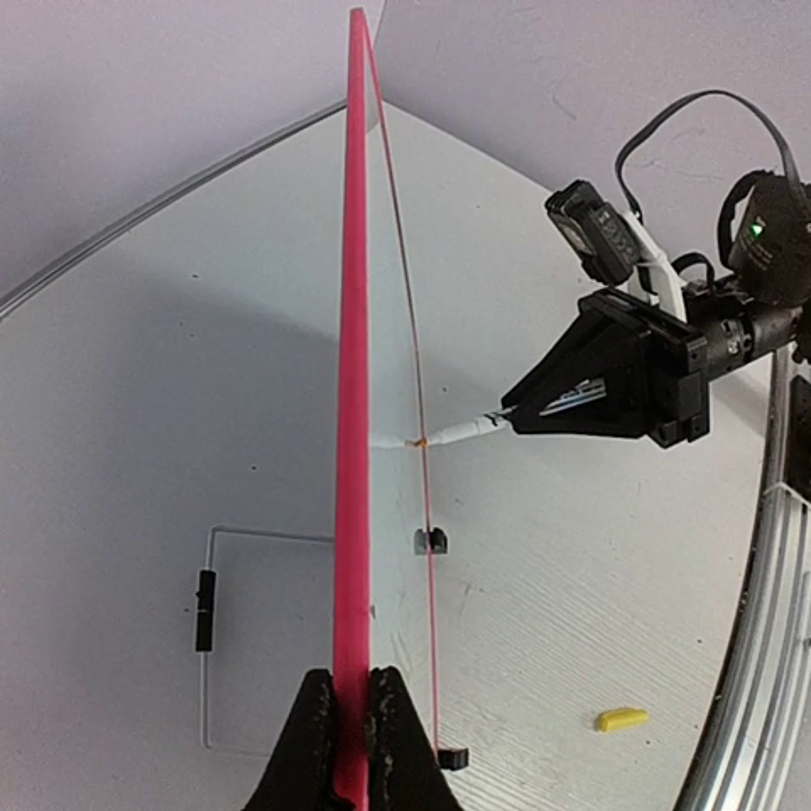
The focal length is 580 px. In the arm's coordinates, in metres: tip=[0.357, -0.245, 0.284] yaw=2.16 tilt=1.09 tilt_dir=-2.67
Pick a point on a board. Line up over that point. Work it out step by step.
Board: pixel (353, 389)
Where the gripper would land: (270, 738)
Error right in the image ≈ -0.005 m, ignoring height (the point only appears right of the landing spot because of the viewpoint)
Error up in the image ≈ 0.052 m
Image right, in the arm's axes = (cos(yaw), sin(yaw)) = (cos(2.16), sin(2.16)) = (-0.556, 0.831)
Image up, in the arm's axes = (-sin(yaw), cos(yaw)) = (-0.831, -0.556)
Move = error right · image right + error up · image up = -0.005 · (-0.556, 0.831) + 0.052 · (-0.831, -0.556) = (-0.040, -0.033) m
Goal = tip + move = (0.357, -0.245) + (-0.040, -0.033) = (0.317, -0.278) m
Distance to move = √((-0.040)² + (-0.033)²) = 0.052 m
Lined up before moving (within 0.02 m)? 0.052 ≥ 0.02, so no
